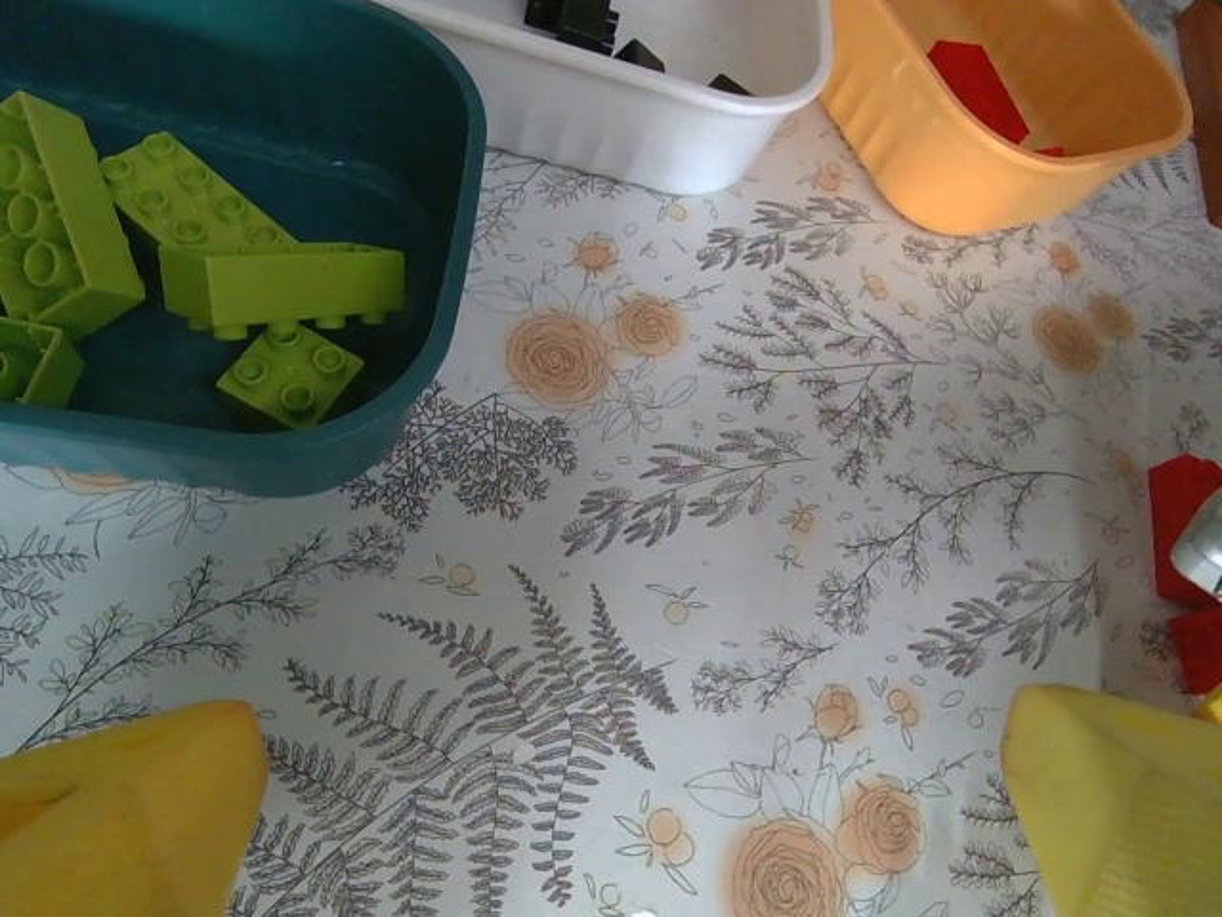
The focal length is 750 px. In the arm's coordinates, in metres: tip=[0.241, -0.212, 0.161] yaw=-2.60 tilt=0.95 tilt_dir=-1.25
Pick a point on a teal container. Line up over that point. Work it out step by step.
Teal container: pixel (329, 106)
Where the gripper would land: (490, 792)
Offset right in the picture ≈ -0.077 m
Offset up in the picture ≈ 0.224 m
Picture right, in the arm's axes = (cos(yaw), sin(yaw)) = (cos(-2.60), sin(-2.60)) = (-0.857, -0.516)
Picture up, in the arm's axes = (-sin(yaw), cos(yaw)) = (0.516, -0.857)
Move = offset right × picture right + offset up × picture up = -0.077 × (-0.857, -0.516) + 0.224 × (0.516, -0.857) = (0.182, -0.152) m
Target = tip + move = (0.241, -0.212) + (0.182, -0.152) = (0.423, -0.364) m
Length of the move = √(0.182² + (-0.152)²) = 0.237 m
Lined up already (within 0.02 m)? 0.237 ≥ 0.02, so no
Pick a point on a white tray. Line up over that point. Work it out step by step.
White tray: pixel (569, 106)
Where the gripper would land: (490, 792)
Offset right in the picture ≈ 0.008 m
Offset up in the picture ≈ 0.234 m
Picture right, in the arm's axes = (cos(yaw), sin(yaw)) = (cos(-2.60), sin(-2.60)) = (-0.857, -0.516)
Picture up, in the arm's axes = (-sin(yaw), cos(yaw)) = (0.516, -0.857)
Move = offset right × picture right + offset up × picture up = 0.008 × (-0.857, -0.516) + 0.234 × (0.516, -0.857) = (0.114, -0.205) m
Target = tip + move = (0.241, -0.212) + (0.114, -0.205) = (0.355, -0.417) m
Length of the move = √(0.114² + (-0.205)²) = 0.235 m
Lined up already (within 0.02 m)? 0.235 ≥ 0.02, so no
